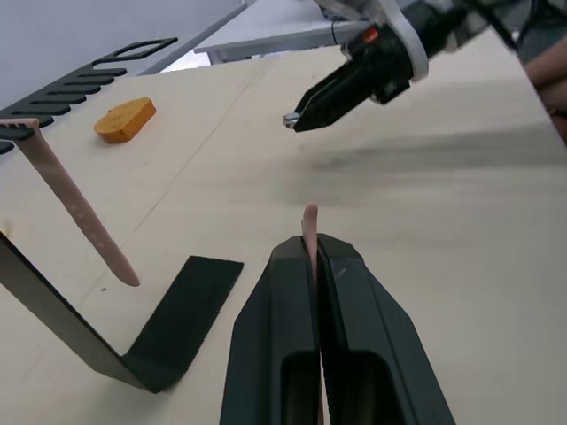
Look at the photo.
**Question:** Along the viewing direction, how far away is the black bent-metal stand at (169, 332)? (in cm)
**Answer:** The black bent-metal stand at (169, 332) lies at roughly 25.3 centimeters from the camera.

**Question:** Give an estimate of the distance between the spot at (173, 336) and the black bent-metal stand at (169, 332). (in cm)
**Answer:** The estimated distance from the black bent-metal stand at (169, 332) to the spot at (173, 336) is 0.5 centimeters.

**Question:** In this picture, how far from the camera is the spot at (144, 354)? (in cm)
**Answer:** The z-distance from the camera to the spot at (144, 354) is 24.2 centimeters.

